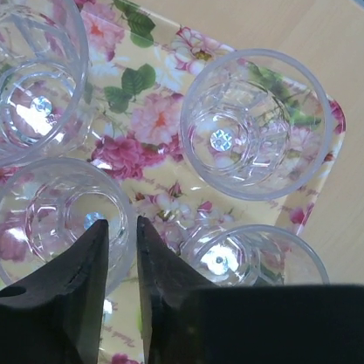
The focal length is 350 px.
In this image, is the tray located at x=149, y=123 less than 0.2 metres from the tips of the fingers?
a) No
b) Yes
b) Yes
